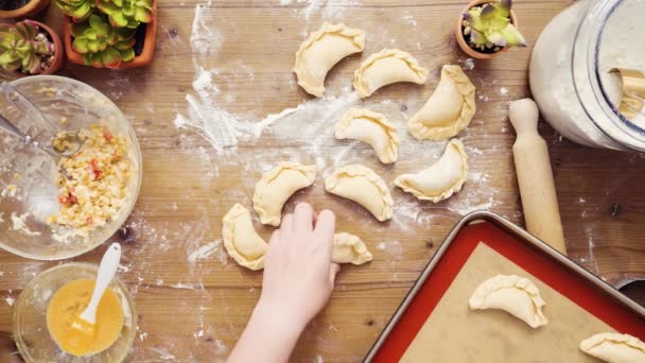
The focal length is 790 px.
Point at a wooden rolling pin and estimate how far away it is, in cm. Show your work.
Pixel: (536, 176)
Edge pixels: (519, 100), (555, 248)
Span in the image = √((555 - 519)² + (248 - 100)²) = 152 px
Physical span ≈ 19.0 cm
Depth = focal length × physical span / span in the image = 790 × 19.0 / 152 = 98.8 cm
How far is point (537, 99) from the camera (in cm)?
100.9
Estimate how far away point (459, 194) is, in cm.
101.8
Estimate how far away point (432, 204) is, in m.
1.018
